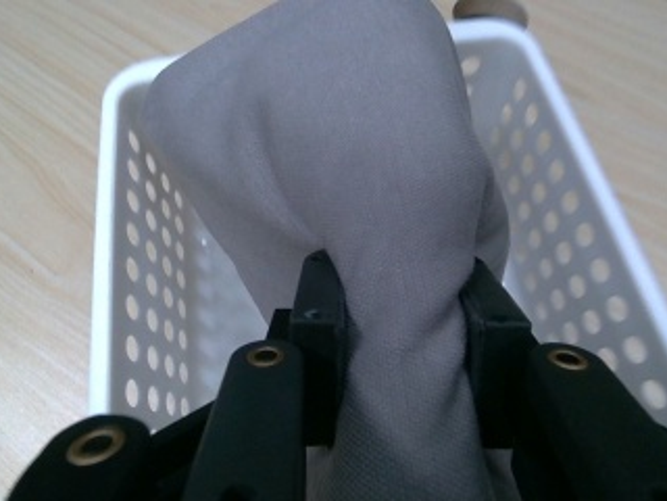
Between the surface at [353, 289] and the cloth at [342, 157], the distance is 2.4 centimetres.
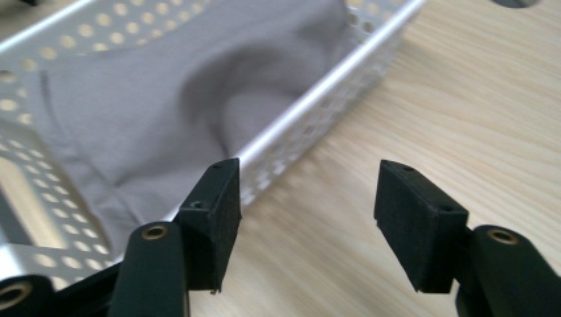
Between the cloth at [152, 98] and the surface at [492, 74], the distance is 27.0 centimetres.
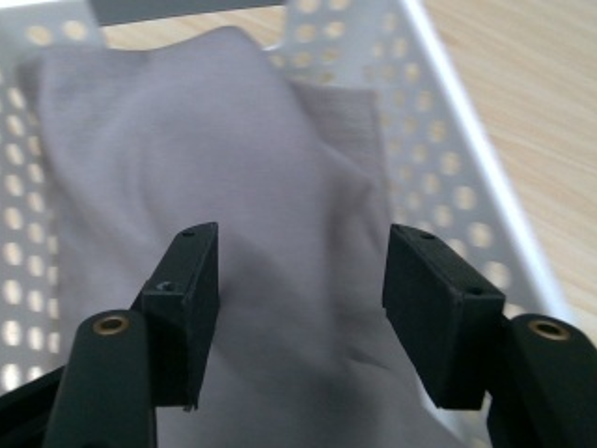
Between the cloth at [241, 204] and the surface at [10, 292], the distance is 9.2 centimetres.
